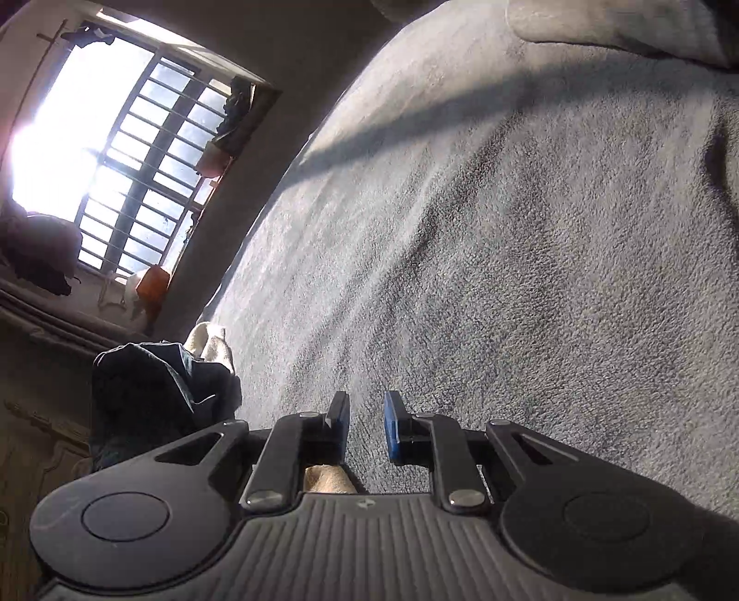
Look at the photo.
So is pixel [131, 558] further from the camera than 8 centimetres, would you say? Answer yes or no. No.
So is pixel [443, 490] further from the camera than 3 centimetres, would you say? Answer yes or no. Yes.
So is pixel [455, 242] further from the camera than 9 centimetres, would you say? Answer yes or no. Yes.
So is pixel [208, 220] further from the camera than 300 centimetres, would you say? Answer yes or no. No.
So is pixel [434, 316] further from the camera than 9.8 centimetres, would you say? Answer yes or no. Yes.
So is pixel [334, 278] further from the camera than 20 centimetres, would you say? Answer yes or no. Yes.
